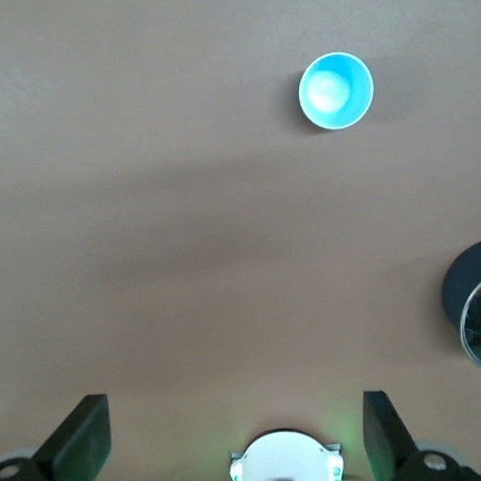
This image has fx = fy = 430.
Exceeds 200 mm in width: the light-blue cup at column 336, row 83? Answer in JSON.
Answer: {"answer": false}
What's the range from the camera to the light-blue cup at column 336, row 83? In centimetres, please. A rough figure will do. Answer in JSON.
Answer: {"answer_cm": 51}
